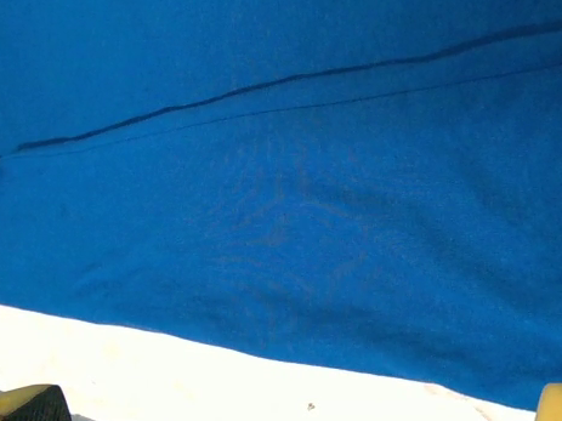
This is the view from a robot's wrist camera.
camera depth of point x=325, y=280: 21 cm
farther item, point x=51, y=60 vs point x=398, y=400: point x=51, y=60
nearest to cam (point x=331, y=1|point x=39, y=365): point x=331, y=1
point x=239, y=6 z-depth: 22 cm
camera range to point x=396, y=284: 20 cm
